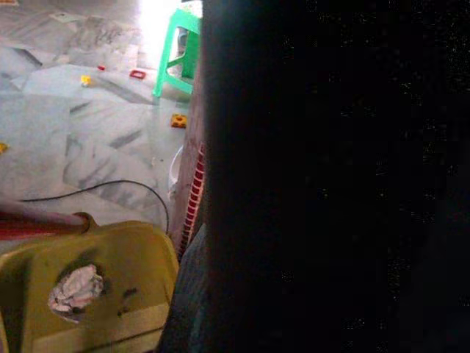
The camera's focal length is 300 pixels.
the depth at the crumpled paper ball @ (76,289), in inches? 22.8 in from the camera.
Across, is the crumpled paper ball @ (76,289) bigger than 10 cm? no
